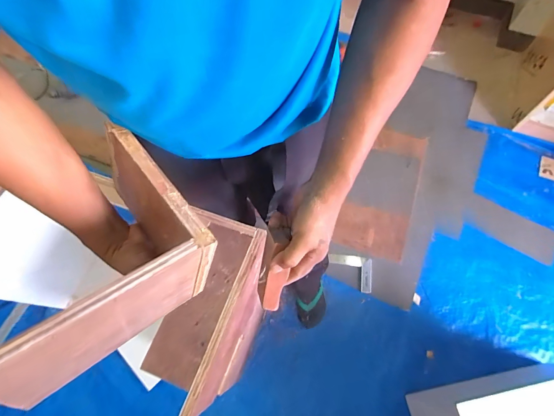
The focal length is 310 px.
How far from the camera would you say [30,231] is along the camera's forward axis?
3.088 feet

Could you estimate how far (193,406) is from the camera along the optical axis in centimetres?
52.5

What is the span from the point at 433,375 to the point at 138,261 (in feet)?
3.53

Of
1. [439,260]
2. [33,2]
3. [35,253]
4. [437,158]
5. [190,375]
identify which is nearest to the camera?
[33,2]

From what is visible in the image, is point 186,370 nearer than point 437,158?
Yes

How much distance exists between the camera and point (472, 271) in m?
1.20

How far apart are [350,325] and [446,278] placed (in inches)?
16.76

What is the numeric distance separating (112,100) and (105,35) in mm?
89

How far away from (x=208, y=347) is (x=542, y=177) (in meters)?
1.57

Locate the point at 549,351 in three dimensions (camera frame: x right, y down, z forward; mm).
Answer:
(938, 493, 1057)

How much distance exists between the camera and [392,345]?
1095 mm

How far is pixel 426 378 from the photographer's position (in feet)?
3.43

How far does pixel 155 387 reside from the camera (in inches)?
41.13

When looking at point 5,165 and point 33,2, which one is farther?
point 5,165

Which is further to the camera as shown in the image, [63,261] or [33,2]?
[63,261]

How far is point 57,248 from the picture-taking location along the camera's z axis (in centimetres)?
105.3

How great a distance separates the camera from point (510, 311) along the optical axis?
112.1 cm

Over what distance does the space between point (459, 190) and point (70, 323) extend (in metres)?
1.51

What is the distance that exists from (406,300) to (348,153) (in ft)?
3.17

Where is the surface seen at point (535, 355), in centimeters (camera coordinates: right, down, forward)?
(89.2, 50.9, 106.0)

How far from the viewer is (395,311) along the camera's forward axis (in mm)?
1129

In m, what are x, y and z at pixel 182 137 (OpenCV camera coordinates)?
(-0.109, -0.081, 0.352)

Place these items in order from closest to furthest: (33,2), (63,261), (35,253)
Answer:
1. (33,2)
2. (35,253)
3. (63,261)
